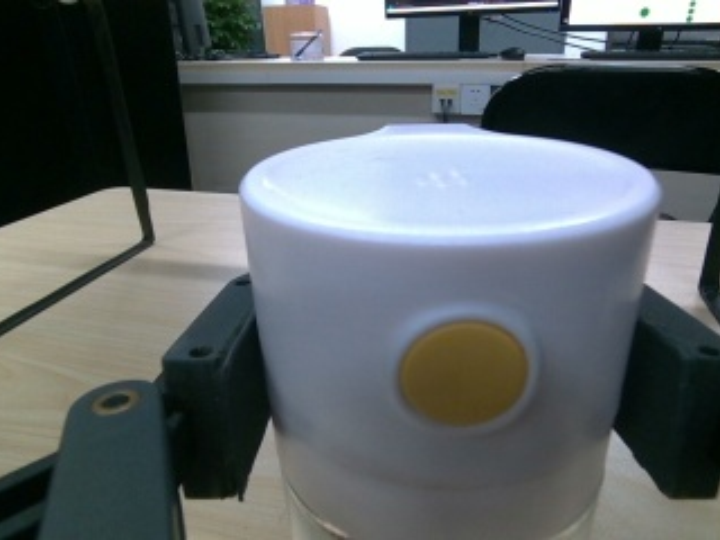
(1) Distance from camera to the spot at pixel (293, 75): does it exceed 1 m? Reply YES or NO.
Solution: YES.
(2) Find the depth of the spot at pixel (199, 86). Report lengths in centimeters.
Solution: 165.8 cm.
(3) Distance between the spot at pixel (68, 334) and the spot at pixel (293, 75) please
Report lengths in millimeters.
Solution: 1377 mm.
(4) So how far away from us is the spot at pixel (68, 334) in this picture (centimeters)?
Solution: 32.6 cm.
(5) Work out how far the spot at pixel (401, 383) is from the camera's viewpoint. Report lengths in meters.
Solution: 0.051 m.
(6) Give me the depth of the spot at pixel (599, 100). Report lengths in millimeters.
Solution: 750 mm.
